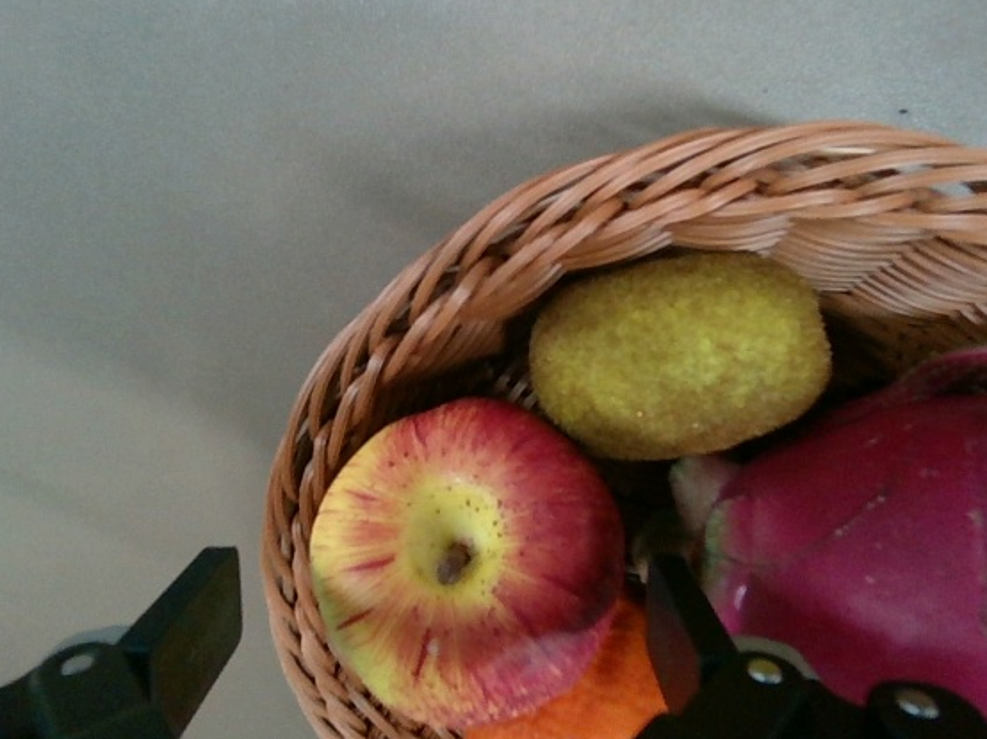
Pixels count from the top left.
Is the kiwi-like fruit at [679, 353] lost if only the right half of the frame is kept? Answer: no
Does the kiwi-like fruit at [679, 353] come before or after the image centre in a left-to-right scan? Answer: after
